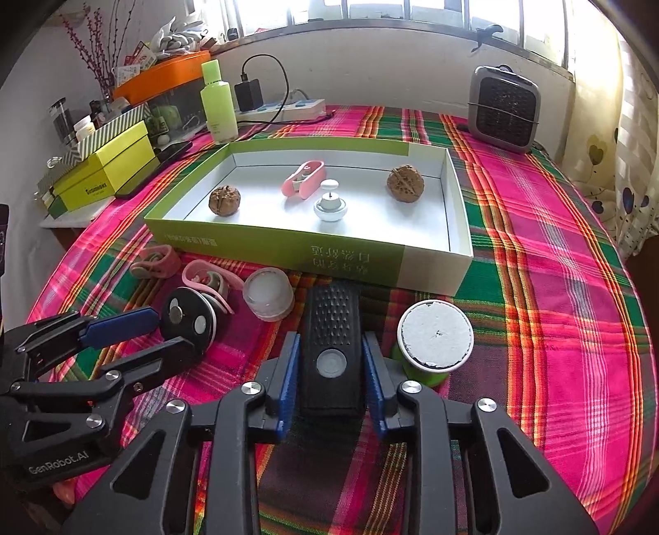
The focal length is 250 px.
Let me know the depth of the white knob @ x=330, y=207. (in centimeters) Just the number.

18.0

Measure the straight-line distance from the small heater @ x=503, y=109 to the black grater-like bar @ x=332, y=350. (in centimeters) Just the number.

40.6

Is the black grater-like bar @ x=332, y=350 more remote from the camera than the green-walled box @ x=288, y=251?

no

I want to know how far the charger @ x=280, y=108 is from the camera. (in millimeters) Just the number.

370

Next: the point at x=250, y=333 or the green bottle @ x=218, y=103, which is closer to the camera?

point at x=250, y=333

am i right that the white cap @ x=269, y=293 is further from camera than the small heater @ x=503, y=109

no

